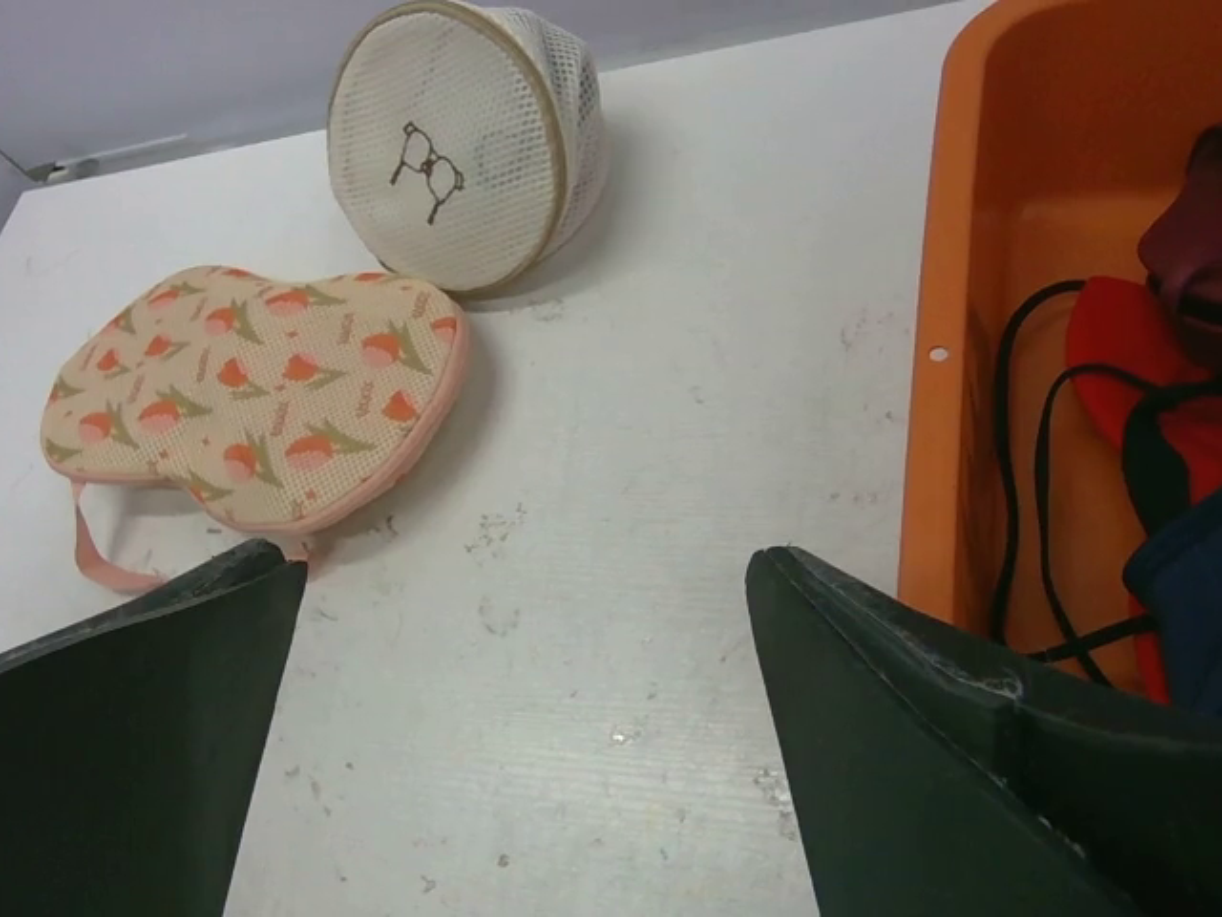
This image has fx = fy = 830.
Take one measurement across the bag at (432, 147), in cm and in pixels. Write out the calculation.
Physical span ≈ 17.1 cm
Edge pixels: (329, 147), (604, 147)
Span in the image = 604 − 329 = 275 px
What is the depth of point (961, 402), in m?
0.276
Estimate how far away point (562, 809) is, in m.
0.363
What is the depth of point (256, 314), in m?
0.504
